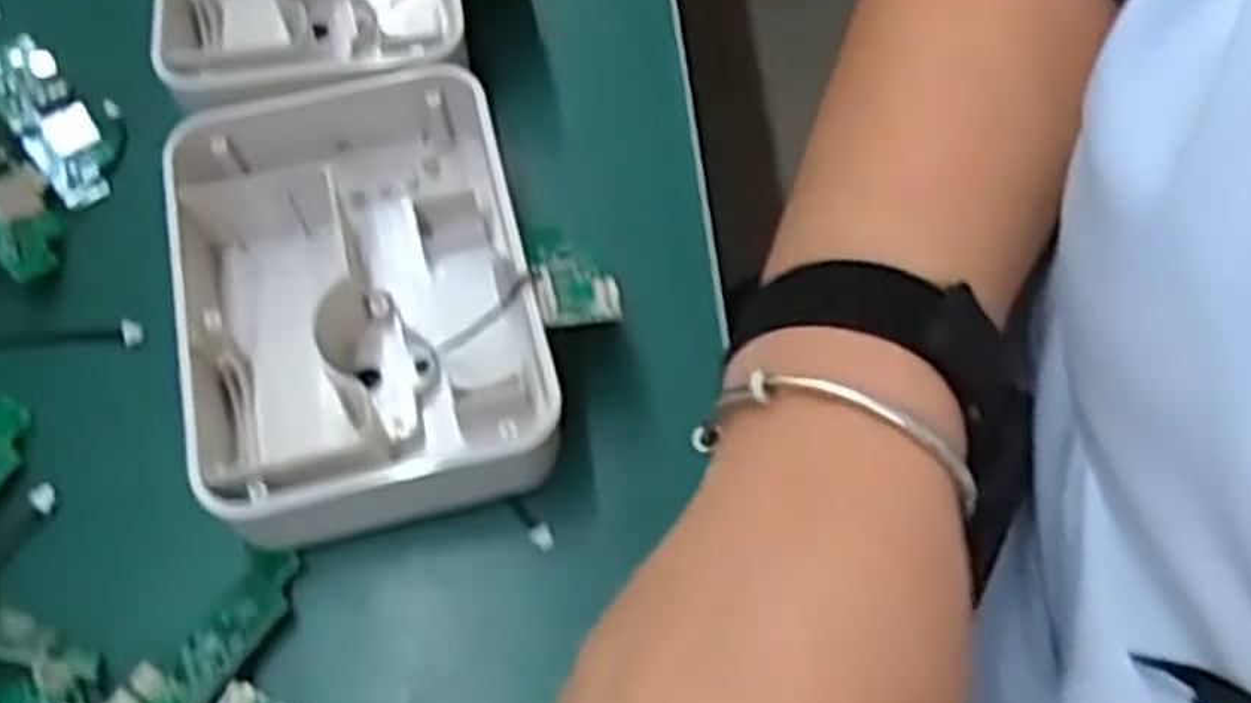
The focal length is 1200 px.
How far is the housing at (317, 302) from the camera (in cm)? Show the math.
Edge pixels: (301, 91), (399, 525)
True size ≈ 13.4 cm
Apparent size = √((399 − 301)² + (525 − 91)²) = 445 px
Distance from the camera = focal length × true size / apparent size = 1200 × 13.4 / 445 = 36.1 cm
